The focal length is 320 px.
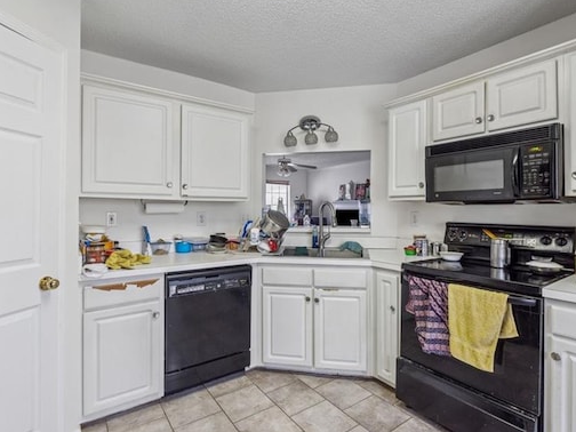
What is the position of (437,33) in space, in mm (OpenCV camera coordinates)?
(972, -1185, 2016)

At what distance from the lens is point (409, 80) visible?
8.79 feet

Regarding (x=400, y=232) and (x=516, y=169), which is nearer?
(x=516, y=169)

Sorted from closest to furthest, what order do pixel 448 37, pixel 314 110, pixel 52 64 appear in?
1. pixel 52 64
2. pixel 448 37
3. pixel 314 110

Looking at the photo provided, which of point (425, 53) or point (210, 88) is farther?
point (210, 88)

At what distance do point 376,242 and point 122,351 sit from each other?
204cm

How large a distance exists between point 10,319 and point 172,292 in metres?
0.80

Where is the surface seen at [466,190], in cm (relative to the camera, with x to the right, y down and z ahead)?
(113, -16, 196)

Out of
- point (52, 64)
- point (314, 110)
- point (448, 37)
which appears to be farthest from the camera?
point (314, 110)

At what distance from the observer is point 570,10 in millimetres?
1745

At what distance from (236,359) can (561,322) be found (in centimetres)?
197

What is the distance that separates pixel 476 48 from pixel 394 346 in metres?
2.16

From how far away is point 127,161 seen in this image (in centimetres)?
223

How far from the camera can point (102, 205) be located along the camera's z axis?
8.05 feet

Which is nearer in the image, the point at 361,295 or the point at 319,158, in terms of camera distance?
the point at 361,295

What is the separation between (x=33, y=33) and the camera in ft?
5.00

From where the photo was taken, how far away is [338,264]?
229cm

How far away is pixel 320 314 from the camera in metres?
2.34

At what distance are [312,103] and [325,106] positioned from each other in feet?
0.41

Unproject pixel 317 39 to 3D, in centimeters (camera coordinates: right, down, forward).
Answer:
(20, -118, 213)

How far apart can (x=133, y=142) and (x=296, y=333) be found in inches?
69.7

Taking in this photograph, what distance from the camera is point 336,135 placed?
2870mm

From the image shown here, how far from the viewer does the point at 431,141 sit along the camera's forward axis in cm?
219
